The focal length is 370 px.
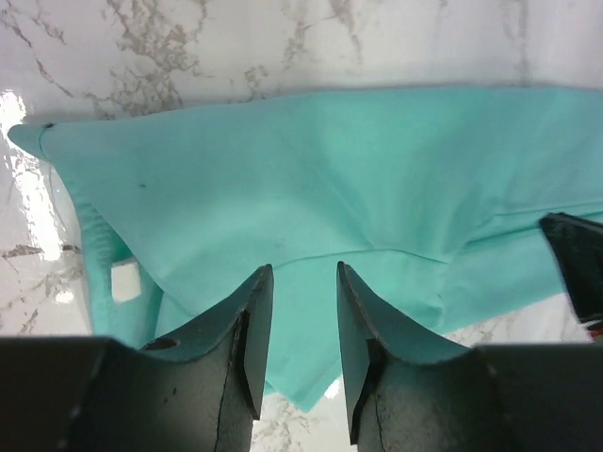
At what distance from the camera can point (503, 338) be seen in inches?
17.36

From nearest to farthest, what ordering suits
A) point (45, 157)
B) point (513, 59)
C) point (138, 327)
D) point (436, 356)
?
point (436, 356) < point (45, 157) < point (138, 327) < point (513, 59)

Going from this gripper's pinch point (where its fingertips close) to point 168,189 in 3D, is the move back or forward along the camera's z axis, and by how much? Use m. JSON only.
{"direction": "forward", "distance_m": 0.026}

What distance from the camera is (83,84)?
0.524ft

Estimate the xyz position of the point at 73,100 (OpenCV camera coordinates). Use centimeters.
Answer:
(-10.2, -5.6, 16.1)

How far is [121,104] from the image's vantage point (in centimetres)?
16.9

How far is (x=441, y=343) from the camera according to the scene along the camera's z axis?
0.07 m

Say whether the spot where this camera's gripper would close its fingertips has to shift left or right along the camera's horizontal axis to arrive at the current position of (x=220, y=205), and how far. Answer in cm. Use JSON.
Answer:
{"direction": "left", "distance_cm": 4.3}

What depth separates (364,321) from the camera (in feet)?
0.29

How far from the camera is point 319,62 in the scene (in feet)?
0.67

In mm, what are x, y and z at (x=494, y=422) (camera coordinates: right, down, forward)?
(16, 17, 32)

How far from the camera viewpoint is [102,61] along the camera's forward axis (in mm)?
160

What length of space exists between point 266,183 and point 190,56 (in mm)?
72

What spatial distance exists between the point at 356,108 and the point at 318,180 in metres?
0.05

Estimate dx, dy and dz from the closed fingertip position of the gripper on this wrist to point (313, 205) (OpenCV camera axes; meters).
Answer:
(0.006, -0.032, 0.073)

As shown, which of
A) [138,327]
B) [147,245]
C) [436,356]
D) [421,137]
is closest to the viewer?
[436,356]

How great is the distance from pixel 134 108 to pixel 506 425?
18.7 cm

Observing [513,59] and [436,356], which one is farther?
[513,59]

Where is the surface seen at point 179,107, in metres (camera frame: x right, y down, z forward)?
(-0.063, -0.059, 0.181)

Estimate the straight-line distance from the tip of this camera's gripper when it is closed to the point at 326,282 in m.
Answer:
0.11

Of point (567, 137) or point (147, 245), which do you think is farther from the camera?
point (567, 137)

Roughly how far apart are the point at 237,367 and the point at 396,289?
217mm

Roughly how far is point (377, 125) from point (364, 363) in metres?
0.18

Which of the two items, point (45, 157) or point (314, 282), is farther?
point (314, 282)

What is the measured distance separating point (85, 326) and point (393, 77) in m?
0.23

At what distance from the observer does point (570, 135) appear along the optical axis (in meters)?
0.34

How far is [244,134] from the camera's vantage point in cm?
18.7
